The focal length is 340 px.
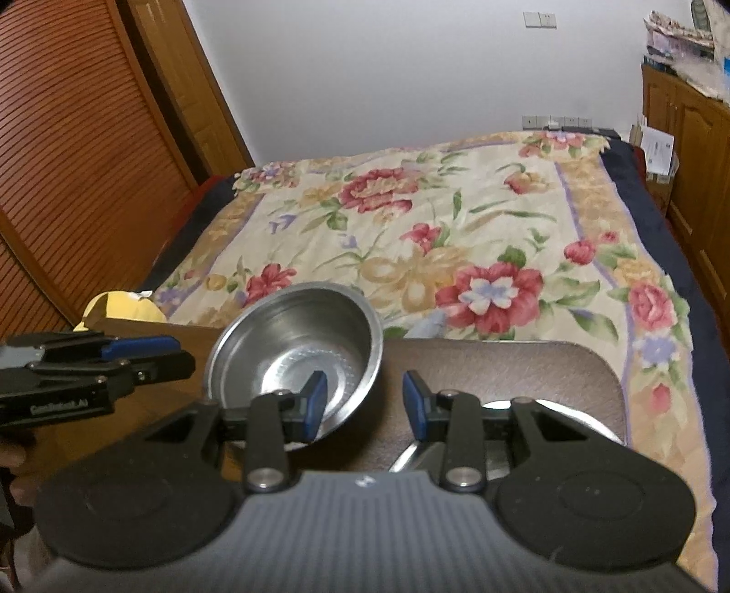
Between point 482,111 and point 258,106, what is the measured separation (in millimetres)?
1396

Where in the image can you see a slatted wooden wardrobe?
(68,160)

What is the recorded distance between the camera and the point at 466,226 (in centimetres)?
74.8

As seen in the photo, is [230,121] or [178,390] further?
[230,121]

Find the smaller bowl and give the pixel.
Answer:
(498, 460)

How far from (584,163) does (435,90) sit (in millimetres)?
1107

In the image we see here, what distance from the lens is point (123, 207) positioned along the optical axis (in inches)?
34.12

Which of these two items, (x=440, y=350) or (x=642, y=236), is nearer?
(x=440, y=350)

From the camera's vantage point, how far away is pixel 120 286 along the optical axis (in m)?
0.88

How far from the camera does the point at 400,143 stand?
1.86 m

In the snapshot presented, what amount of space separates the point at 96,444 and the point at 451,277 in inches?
25.40

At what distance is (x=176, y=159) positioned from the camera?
1.05 m

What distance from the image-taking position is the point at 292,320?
0.21 metres

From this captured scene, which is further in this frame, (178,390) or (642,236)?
(642,236)

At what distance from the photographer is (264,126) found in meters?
1.96

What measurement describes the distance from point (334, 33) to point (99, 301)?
173.3 cm

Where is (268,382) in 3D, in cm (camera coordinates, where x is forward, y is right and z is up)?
(20.4, -6.3, -5.2)

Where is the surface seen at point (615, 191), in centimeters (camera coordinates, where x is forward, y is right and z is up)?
(67.9, 65.9, 28.9)

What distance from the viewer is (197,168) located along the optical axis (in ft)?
3.74
